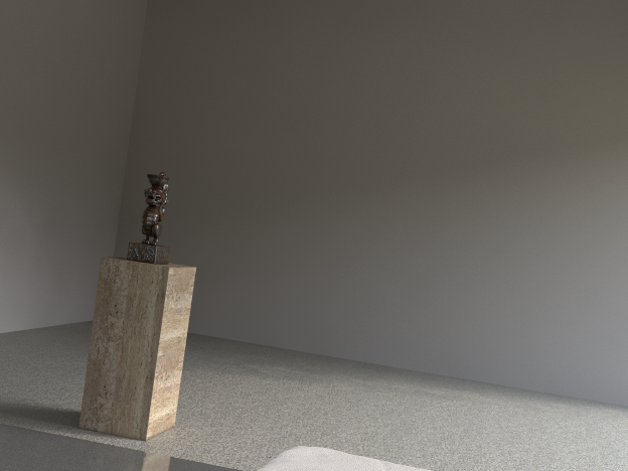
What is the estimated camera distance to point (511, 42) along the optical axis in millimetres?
6739

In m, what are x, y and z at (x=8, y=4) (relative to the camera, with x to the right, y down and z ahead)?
(-1.81, -1.36, 5.37)

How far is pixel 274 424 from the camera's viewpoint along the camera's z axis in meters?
4.16

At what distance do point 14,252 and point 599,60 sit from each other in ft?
14.3

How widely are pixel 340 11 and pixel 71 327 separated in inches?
124

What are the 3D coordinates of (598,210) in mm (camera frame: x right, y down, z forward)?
(2094, -180, 6574)

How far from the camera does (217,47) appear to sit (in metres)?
7.19

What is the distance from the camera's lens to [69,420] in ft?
12.1

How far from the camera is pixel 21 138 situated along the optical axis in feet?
18.7

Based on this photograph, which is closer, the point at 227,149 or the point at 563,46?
the point at 563,46

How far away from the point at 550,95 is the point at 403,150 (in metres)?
1.16

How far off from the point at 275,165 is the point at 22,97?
2.10 metres

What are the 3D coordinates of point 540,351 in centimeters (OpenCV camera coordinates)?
(170, 87, 662)

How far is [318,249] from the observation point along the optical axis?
22.9ft

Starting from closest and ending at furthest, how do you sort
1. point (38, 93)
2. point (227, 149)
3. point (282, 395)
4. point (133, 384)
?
point (133, 384) < point (282, 395) < point (38, 93) < point (227, 149)

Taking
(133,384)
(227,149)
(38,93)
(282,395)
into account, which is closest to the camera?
(133,384)

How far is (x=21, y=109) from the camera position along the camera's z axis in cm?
566

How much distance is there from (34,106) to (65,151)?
0.54m

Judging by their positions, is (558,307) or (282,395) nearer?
(282,395)

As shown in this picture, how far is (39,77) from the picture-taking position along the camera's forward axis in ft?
19.1

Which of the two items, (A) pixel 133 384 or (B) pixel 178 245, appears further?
(B) pixel 178 245

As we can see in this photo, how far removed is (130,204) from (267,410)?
129 inches

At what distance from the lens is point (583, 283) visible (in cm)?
658
